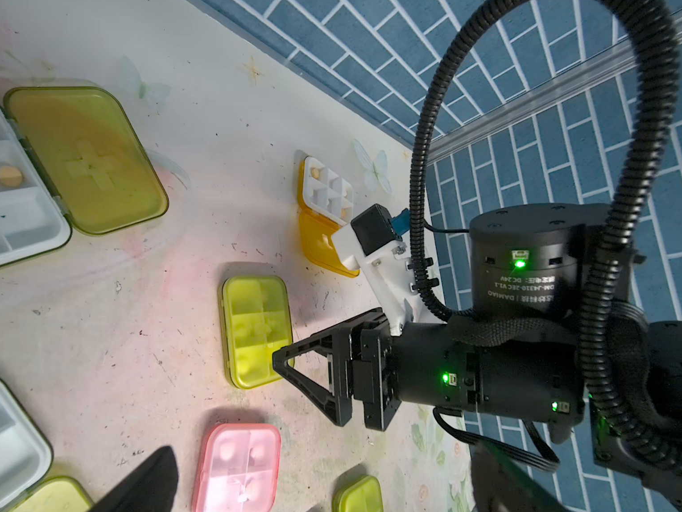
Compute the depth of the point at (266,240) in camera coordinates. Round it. Approximately 0.33 m.
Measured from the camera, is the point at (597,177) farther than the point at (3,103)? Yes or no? Yes.
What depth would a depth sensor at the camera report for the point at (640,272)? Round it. Approximately 0.53 m.
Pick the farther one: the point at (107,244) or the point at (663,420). The point at (107,244).
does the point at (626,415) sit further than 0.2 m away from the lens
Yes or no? No.
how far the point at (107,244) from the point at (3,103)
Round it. Approximately 0.10 m.
